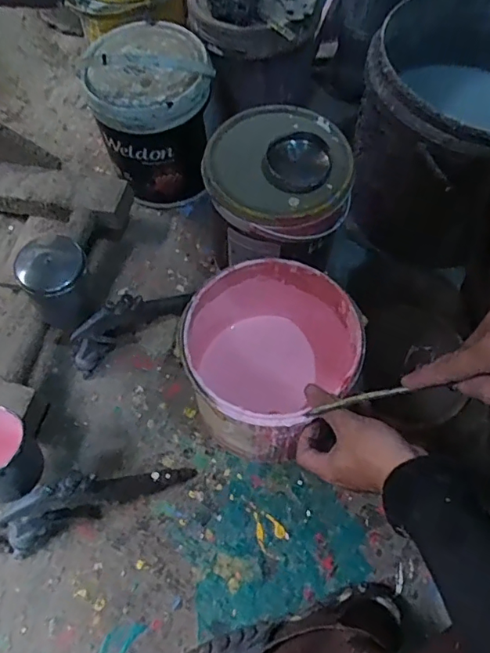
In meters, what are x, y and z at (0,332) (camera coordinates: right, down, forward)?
(-0.348, 0.008, 0.726)

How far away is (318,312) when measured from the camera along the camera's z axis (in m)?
0.628

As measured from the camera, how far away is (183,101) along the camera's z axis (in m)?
0.669

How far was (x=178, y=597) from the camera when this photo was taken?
0.576m

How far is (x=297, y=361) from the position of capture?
62.4 centimetres

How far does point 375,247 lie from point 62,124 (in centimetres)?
60.0

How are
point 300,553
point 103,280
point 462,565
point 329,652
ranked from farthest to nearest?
point 103,280, point 300,553, point 329,652, point 462,565

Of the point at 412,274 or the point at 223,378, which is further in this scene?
the point at 412,274

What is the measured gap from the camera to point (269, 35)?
69.5 centimetres

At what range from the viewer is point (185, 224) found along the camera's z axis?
32.27 inches

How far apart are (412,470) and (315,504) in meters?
0.258

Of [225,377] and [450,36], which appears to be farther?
[450,36]

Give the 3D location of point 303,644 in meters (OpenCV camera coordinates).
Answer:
(0.049, 0.270, 0.433)

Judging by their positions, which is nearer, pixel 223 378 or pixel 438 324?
pixel 223 378

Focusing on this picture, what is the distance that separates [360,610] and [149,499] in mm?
267

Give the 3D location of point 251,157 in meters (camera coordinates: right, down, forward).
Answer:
(0.008, -0.200, 0.605)

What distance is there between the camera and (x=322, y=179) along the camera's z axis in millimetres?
582

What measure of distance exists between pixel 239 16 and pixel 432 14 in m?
0.254

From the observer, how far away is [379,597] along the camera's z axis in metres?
0.552

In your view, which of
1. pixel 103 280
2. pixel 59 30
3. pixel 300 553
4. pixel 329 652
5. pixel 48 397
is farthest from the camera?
pixel 59 30

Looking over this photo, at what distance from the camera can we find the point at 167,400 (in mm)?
682

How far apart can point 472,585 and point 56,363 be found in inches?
22.69

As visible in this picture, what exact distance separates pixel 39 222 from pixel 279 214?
0.410 m
